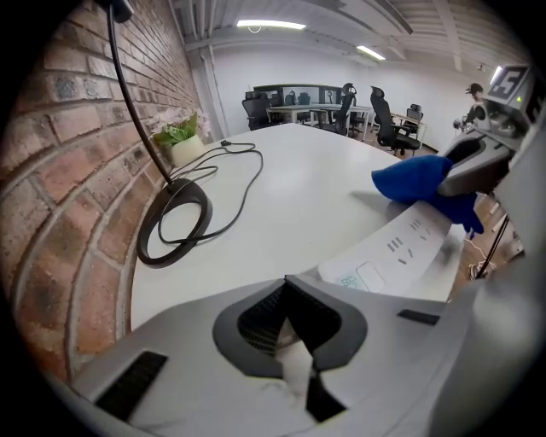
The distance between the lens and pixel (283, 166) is 0.26 metres.
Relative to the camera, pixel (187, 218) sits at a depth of 0.18 metres.
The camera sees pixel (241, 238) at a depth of 0.14 metres.
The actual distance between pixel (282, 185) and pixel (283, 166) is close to 0.07 metres.
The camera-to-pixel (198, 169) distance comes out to 0.29 metres.
